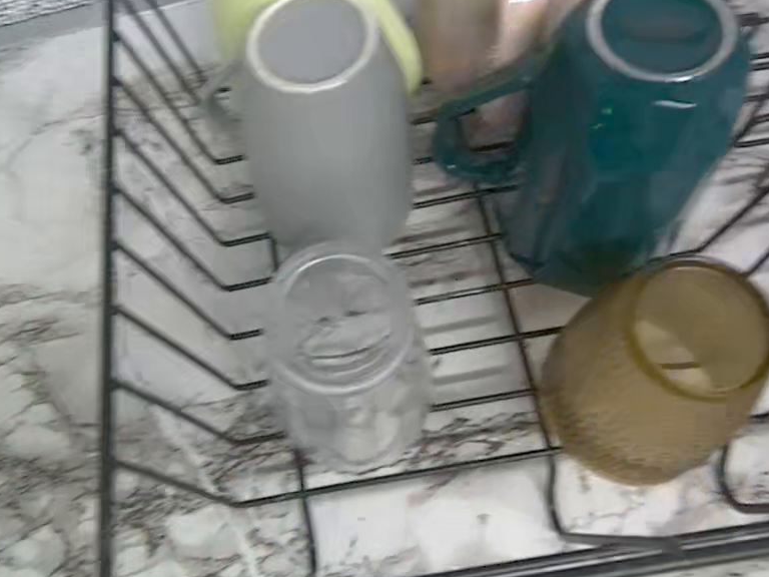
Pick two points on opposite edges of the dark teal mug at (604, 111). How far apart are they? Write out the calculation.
True size ≈ 7.6 cm
Edge pixels: (549, 39), (682, 214)
Apparent size = √((682 - 549)² + (214 - 39)²) = 220 px
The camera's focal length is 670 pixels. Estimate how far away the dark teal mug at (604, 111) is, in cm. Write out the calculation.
Distance from the camera = focal length × true size / apparent size = 670 × 7.6 / 220 = 23.1 cm
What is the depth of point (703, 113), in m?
0.215
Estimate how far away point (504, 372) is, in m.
0.323
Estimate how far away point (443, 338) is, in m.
0.333
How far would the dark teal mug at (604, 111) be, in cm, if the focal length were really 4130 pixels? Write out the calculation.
Distance from the camera = focal length × true size / apparent size = 4130 × 7.6 / 220 = 142.7 cm
